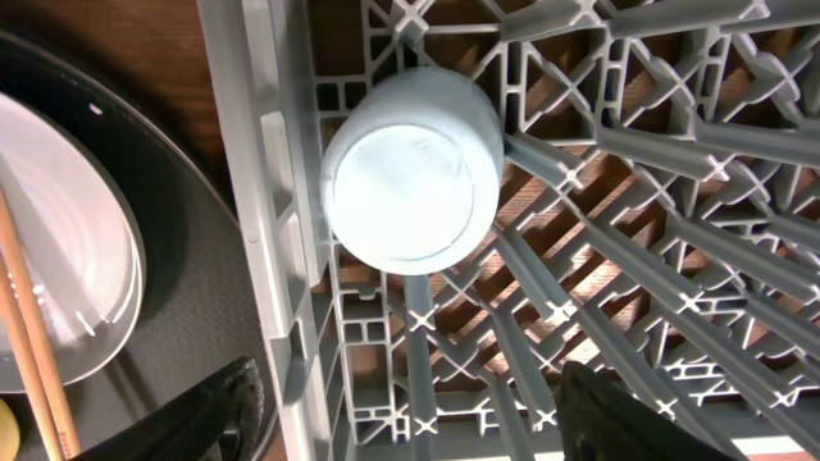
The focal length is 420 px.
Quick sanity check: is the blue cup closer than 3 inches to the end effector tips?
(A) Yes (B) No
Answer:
A
